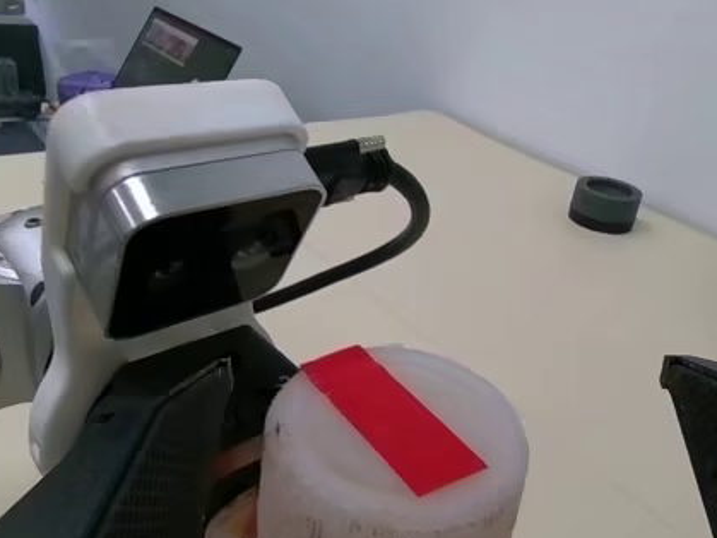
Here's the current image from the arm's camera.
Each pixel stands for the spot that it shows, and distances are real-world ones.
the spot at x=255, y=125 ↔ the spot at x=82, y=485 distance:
3.1 inches
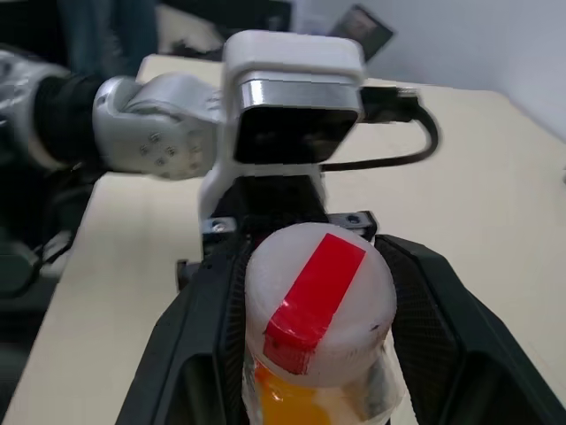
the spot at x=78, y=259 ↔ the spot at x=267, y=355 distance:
10.7 inches
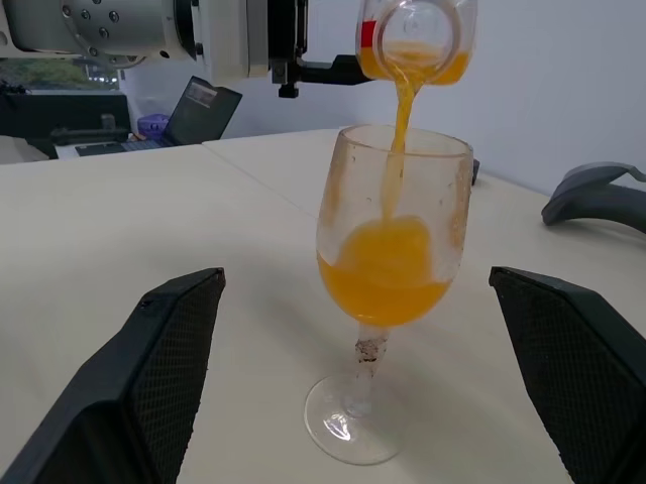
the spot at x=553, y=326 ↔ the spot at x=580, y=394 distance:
0.5 inches
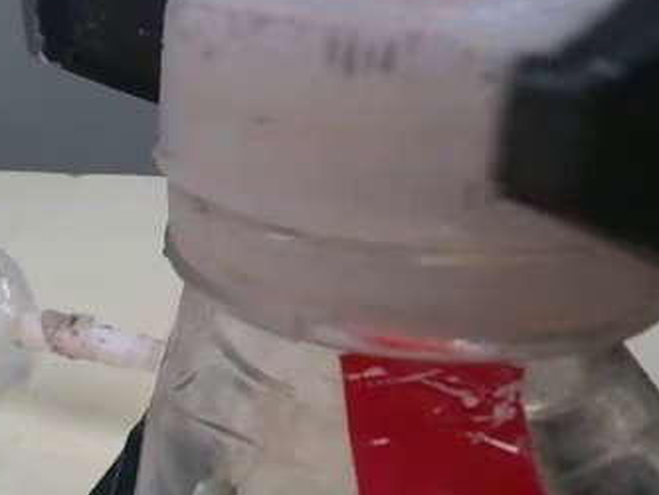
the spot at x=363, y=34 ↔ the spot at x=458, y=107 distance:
0.4 inches
